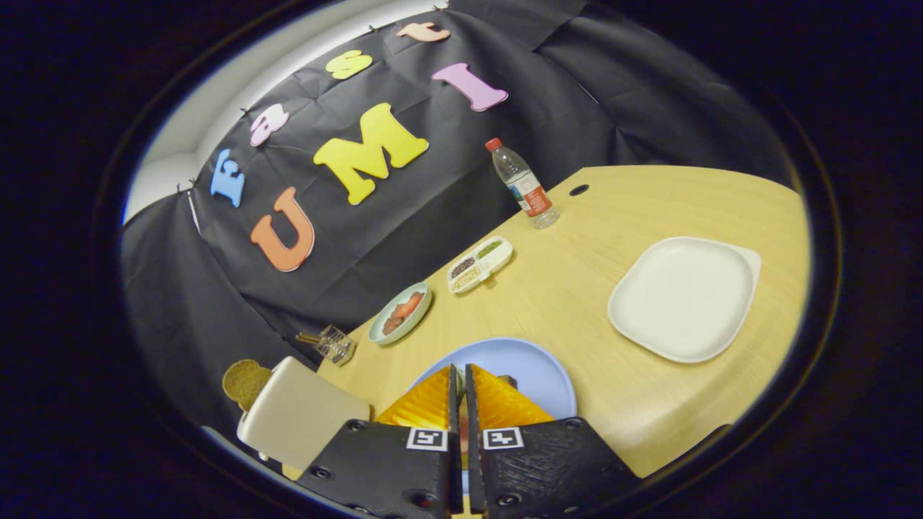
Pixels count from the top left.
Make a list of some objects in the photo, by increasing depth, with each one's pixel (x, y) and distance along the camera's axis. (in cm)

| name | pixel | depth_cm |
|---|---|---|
| blue plate | [539, 375] | 17.4 |
| plastic bottle | [513, 170] | 41.4 |
| white divided dish | [483, 268] | 47.1 |
| clear glass cup | [334, 345] | 52.5 |
| yellow foam letter | [379, 130] | 65.2 |

